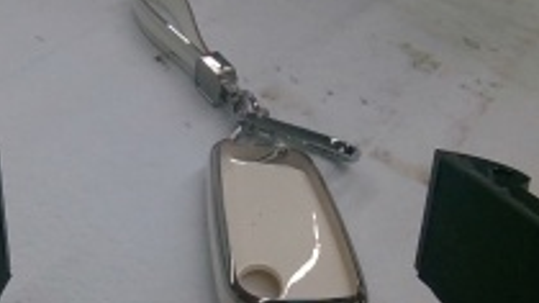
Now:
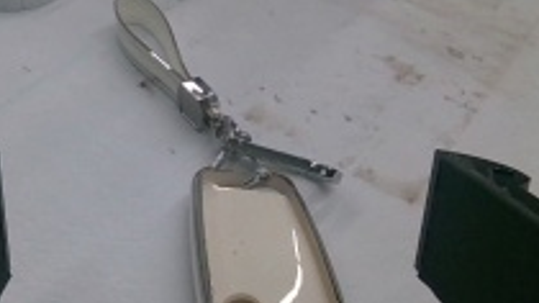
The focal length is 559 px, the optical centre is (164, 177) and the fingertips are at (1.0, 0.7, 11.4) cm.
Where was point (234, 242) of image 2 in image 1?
[252, 214]
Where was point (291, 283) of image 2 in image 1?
[308, 255]
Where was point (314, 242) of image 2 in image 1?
[333, 217]
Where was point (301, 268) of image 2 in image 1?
[319, 241]
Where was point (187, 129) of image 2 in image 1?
[203, 104]
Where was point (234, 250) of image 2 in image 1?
[252, 222]
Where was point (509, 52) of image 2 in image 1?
[524, 45]
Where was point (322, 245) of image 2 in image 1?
[340, 220]
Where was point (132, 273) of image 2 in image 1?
[147, 241]
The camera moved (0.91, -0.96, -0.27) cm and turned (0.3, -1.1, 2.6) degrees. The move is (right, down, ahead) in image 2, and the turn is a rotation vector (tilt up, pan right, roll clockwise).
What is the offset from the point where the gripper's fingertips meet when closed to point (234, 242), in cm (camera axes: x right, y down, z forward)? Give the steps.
Same point in image 1: (252, 214)
Lens distortion: small
With the camera's turn undone = (252, 214) rotated by (-0.3, 1.1, -2.6) degrees = (265, 213)
Parallax in x = 265 - 234 = 31 px
Pixels from centre = 265 - 164 = 101 px
Depth = (focal length · move right - pixels from centre · move ahead) / parallax = (559 · 0.91 - 101 · (-0.27)) / 31 = (508.69 - (-27.27)) / 31 = 535.96 / 31 = 17.3 cm
Right of the camera = (x - centre x) · depth / focal length = (234 - 164) · 17.3 / 559 = 2.2 cm
Down from the camera = (y - centre y) · depth / focal length = (242 - 177) · 17.3 / 559 = 2.0 cm
Offset = (right, down, depth) - fingertips = (2.2, 2.0, 17.3) - (1.0, 0.7, 11.4) = (1.2, 1.3, 5.9) cm
Between the fingers? no
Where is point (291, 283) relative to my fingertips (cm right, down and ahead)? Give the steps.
Same point in image 1: (308, 255)
Lens distortion: small
With the camera's turn undone = (308, 255) rotated by (-0.3, 1.1, -2.6) degrees = (323, 252)
Parallax in x = 323 - 291 = 32 px
Pixels from centre = 323 - 164 = 159 px
Depth = (focal length · move right - pixels from centre · move ahead) / parallax = (559 · 0.91 - 159 · (-0.27)) / 32 = (508.69 - (-42.93)) / 32 = 551.62 / 32 = 17.2 cm
Right of the camera = (x - centre x) · depth / focal length = (291 - 164) · 17.2 / 559 = 3.9 cm
Down from the camera = (y - centre y) · depth / focal length = (283 - 177) · 17.2 / 559 = 3.3 cm
Offset = (right, down, depth) - fingertips = (3.9, 3.3, 17.2) - (1.0, 0.7, 11.4) = (2.9, 2.6, 5.8) cm
Between the fingers? no
